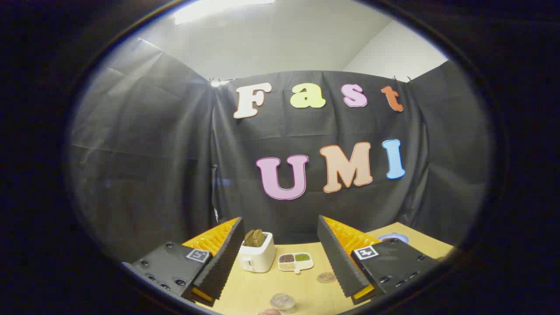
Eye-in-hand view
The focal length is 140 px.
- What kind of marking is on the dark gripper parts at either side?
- Small black-and-white square tags
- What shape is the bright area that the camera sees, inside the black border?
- Roughly oval
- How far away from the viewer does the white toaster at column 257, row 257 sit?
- about 41.1 centimeters
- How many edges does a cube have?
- 12
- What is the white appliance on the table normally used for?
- Toasting bread
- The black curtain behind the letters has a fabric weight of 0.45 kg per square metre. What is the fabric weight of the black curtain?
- 0.45 kg per square metre
